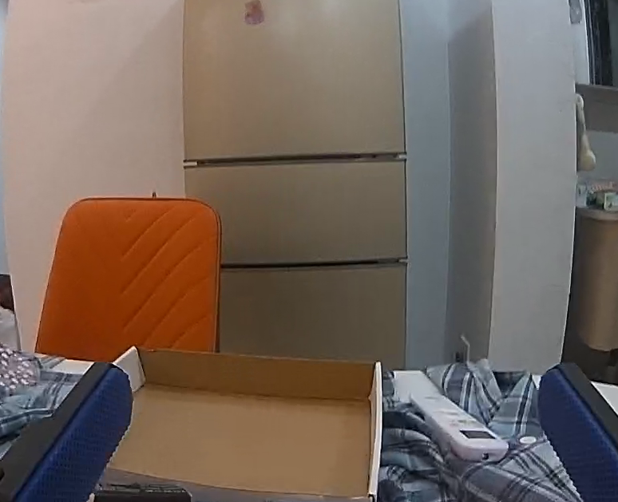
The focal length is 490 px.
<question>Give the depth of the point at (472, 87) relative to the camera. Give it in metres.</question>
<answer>Roughly 1.33 metres.</answer>
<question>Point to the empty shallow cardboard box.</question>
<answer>(257, 428)</answer>
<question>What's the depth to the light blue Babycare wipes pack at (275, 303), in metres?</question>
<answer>I don't see the light blue Babycare wipes pack anywhere in the frame.</answer>
